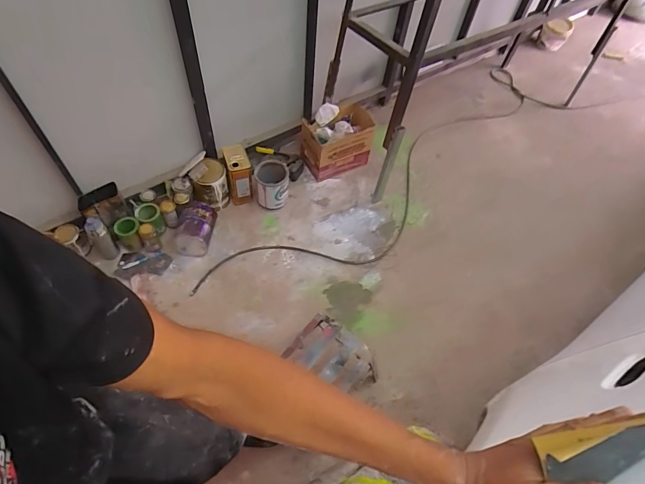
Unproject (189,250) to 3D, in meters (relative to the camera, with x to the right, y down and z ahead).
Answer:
(-0.622, 0.040, 1.749)

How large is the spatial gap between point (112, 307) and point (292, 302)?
1.480 metres

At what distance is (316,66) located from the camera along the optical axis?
1.849m

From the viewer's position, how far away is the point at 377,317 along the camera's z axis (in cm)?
168.1

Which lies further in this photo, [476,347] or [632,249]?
[632,249]

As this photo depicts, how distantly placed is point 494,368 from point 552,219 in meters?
0.924

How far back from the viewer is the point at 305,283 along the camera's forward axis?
5.808ft

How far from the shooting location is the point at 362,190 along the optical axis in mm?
2058

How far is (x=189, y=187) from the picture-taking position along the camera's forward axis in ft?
5.928

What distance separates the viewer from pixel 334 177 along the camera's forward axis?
6.855 ft

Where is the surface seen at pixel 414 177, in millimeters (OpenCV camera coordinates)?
(495, -349, 2131)

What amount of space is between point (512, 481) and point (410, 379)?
51.89 inches

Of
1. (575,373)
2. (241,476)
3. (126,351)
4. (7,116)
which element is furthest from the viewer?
(241,476)

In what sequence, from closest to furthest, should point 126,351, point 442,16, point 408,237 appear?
1. point 126,351
2. point 408,237
3. point 442,16

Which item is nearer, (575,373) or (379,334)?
(575,373)

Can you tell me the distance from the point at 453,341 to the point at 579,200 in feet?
3.837

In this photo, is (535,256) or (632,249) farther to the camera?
(632,249)

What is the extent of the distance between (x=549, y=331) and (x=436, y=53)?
132.5 cm

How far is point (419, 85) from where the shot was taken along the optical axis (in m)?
2.408

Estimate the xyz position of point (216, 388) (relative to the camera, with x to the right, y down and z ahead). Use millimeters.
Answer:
(-99, 136, 345)

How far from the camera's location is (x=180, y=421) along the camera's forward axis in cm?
67.4

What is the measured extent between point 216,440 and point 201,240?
110.5 centimetres

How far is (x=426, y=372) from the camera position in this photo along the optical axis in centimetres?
160.8
